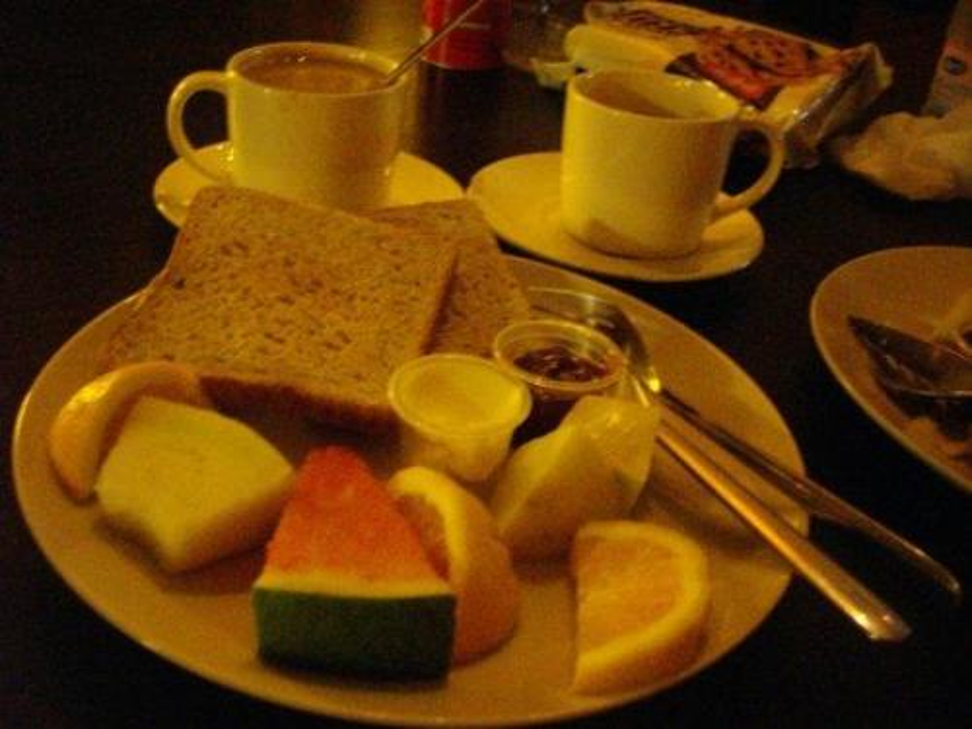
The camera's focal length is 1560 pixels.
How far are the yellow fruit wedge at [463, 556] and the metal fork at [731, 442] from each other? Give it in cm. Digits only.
12.7
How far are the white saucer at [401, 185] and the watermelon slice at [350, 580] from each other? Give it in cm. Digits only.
32.9
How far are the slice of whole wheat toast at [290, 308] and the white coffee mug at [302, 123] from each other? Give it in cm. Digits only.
10.4
